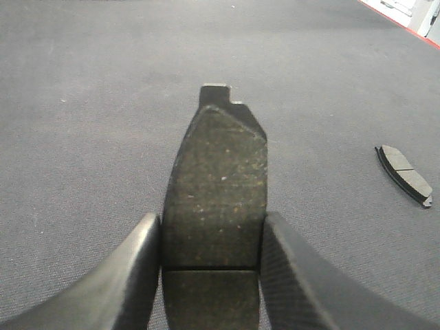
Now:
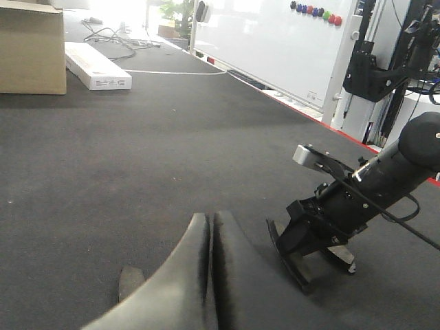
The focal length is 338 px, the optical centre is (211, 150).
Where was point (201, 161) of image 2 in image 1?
[261, 68]
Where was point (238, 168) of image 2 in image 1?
[304, 78]
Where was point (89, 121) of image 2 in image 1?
[141, 16]
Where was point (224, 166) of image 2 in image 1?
[287, 75]
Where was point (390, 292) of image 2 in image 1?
out of view
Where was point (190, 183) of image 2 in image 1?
[248, 93]
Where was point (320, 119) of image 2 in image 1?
[407, 24]
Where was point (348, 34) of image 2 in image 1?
out of view
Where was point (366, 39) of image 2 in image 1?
out of view
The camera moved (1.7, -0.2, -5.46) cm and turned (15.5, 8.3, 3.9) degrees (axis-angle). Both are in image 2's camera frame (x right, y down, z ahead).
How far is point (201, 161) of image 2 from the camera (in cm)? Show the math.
In image 1: (261, 68)
Lens distortion: small
Without the rotation = (261, 68) rotated by (-15.5, -8.3, -3.9) degrees = (208, 160)
Disparity in x = 208 - 201 = 7 px, too small to triangulate
Depth by eye ≈ 75.5 cm
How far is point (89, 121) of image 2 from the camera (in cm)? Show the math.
In image 1: (141, 16)
Lens distortion: small
Without the rotation = (141, 16) rotated by (-15.5, -8.3, -3.9) degrees = (88, 117)
Disparity in y = 117 - 121 = -4 px, too small to triangulate
Depth by eye ≈ 86.9 cm
